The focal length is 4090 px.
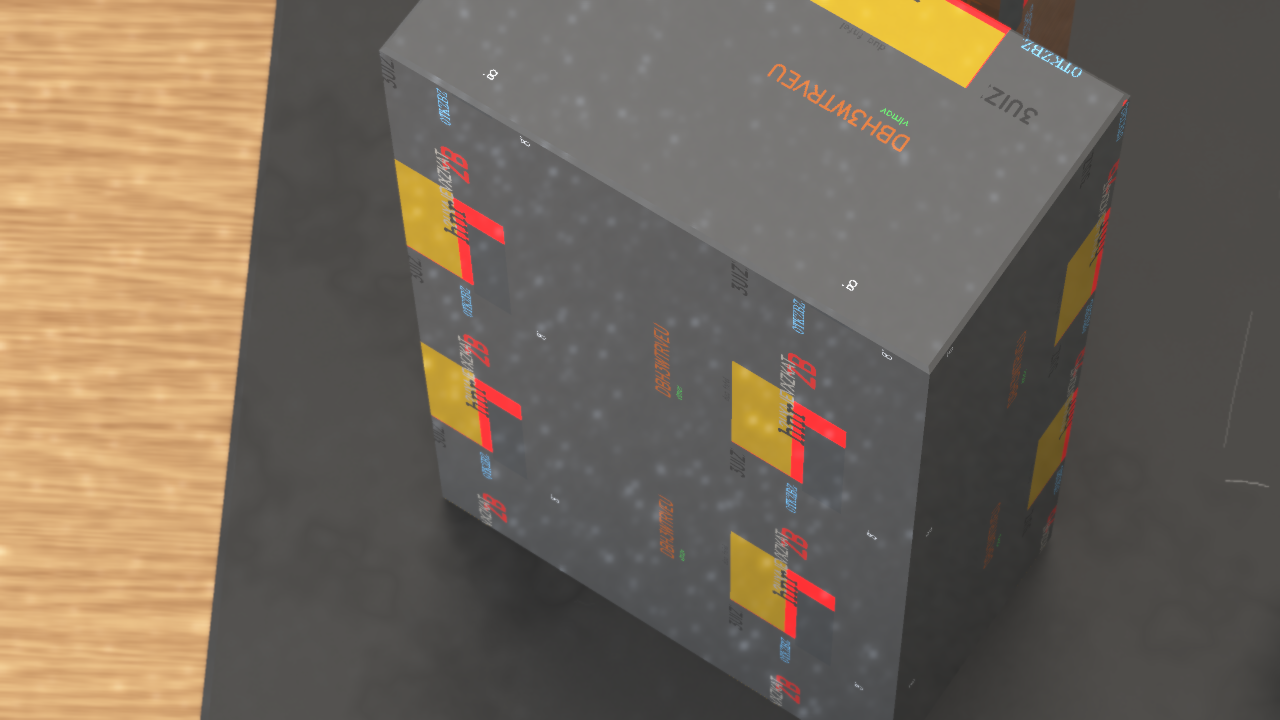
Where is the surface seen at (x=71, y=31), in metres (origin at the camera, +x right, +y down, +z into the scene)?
(-0.253, -0.146, 1.818)

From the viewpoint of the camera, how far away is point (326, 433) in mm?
816

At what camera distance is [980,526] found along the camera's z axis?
0.73 metres

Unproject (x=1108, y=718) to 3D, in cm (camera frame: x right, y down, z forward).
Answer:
(9.0, 6.9, 78.6)

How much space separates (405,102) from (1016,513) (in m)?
0.16

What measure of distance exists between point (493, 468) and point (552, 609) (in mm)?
36

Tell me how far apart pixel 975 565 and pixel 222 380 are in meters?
1.02

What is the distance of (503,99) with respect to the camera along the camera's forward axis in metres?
0.65

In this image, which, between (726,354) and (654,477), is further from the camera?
(654,477)

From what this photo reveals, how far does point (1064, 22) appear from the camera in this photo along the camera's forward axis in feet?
2.63

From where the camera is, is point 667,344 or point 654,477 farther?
point 654,477

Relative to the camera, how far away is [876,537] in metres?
0.69

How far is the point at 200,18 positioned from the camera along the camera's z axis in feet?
5.97

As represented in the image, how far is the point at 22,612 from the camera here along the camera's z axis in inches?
66.67

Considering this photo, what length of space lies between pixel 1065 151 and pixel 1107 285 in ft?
0.61

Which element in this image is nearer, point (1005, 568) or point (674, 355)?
point (674, 355)

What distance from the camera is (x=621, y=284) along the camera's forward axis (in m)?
0.67
